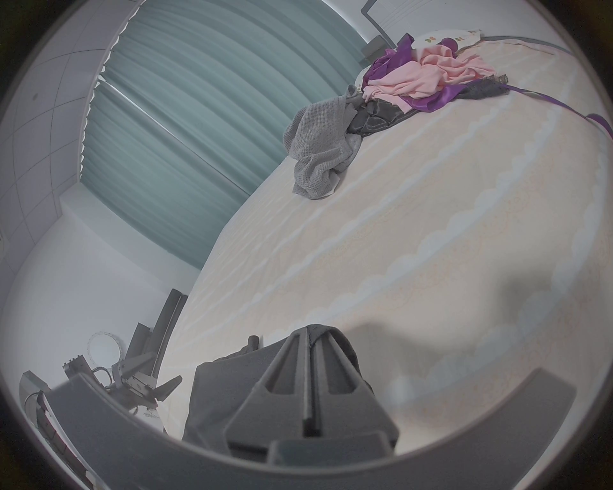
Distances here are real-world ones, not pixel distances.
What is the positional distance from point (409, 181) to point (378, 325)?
143 mm

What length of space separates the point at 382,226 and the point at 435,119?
0.202 m

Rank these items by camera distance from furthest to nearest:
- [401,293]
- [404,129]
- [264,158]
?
[264,158]
[404,129]
[401,293]

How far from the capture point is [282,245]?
280 mm

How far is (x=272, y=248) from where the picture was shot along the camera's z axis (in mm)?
301

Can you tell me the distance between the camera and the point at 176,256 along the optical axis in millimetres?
2105

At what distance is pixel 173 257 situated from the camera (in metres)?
2.073

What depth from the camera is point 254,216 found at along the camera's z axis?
2.023 ft

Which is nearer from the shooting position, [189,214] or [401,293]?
[401,293]

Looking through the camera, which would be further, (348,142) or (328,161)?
(348,142)

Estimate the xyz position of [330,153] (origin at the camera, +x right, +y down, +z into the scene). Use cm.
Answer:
(4.2, -15.5, 25.8)

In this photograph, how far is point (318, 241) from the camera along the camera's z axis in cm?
21.1

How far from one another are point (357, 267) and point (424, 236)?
62mm

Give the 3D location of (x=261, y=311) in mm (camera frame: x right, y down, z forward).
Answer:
(-60, 91, 212)

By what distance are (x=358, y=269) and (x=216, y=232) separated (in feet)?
6.836

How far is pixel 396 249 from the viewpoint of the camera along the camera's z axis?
124 mm

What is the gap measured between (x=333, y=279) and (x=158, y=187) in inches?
87.03

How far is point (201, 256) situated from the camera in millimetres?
2142

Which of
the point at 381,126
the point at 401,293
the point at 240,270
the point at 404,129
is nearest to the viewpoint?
the point at 401,293

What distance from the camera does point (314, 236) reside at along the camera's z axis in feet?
0.732

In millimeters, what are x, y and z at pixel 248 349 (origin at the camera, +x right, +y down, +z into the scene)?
(-65, 118, 163)

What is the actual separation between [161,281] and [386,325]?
2699mm
